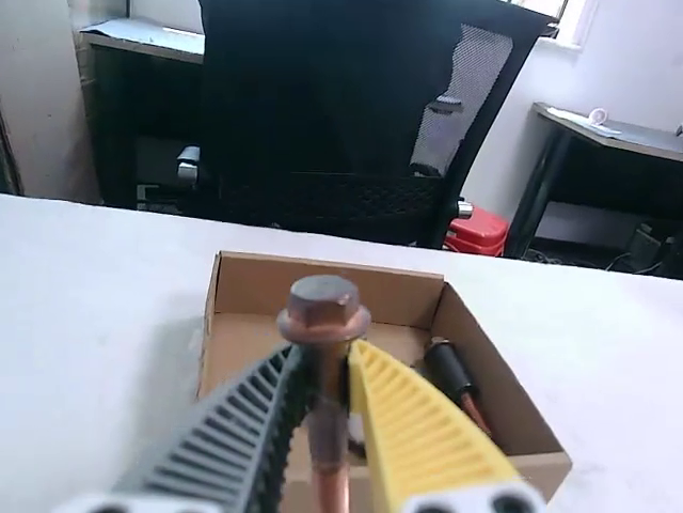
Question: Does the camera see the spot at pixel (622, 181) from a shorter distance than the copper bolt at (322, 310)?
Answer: No

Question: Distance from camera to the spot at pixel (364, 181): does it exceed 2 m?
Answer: No

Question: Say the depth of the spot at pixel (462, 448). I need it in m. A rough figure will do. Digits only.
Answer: 0.09

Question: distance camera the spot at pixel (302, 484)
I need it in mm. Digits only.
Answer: 170

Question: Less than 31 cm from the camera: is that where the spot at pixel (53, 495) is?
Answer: Yes

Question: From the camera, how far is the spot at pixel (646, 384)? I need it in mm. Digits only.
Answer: 352

